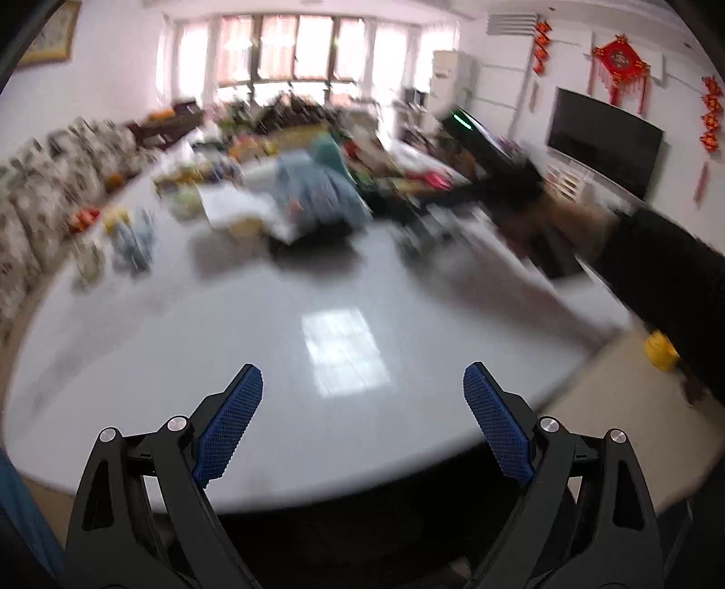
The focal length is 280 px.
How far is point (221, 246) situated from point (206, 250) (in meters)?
0.018

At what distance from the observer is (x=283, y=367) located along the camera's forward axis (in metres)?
0.174

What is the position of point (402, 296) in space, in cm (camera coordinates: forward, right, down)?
(24.1, 3.3, -0.2)

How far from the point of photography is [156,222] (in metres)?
0.301

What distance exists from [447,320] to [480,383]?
0.132m

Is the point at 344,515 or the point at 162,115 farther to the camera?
the point at 162,115

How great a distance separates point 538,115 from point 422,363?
3.191 meters

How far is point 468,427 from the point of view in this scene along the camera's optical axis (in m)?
0.154

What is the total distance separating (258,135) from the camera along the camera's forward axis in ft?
2.134

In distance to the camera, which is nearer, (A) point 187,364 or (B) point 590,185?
(A) point 187,364

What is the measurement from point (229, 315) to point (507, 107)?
3.501m

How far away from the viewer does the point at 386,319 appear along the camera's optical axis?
0.715 ft

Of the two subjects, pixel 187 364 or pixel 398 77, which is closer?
pixel 187 364

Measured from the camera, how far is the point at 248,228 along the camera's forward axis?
247 millimetres

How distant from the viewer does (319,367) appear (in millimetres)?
177

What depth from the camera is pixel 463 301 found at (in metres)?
0.246

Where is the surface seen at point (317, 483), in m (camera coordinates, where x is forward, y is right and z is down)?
(0.121, -0.025, 0.097)
